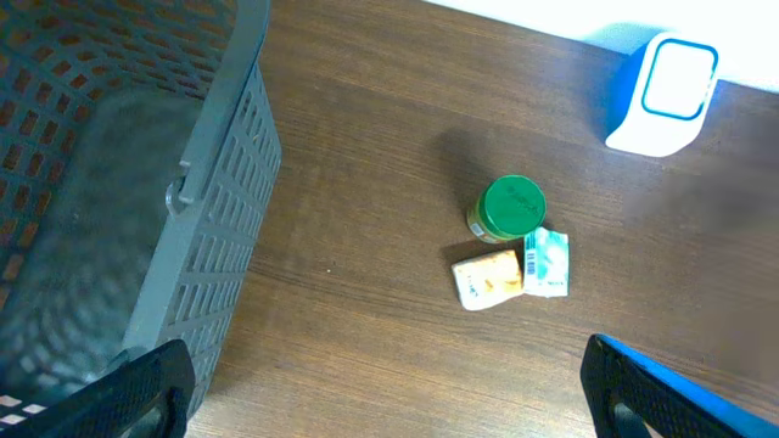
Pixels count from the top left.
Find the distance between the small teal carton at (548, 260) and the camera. 0.456 meters
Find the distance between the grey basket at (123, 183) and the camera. 0.476 meters
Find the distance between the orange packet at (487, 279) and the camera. 0.464 meters
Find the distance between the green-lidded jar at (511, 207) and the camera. 0.421 meters
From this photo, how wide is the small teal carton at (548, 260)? 0.052 meters
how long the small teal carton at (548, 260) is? 0.079 meters
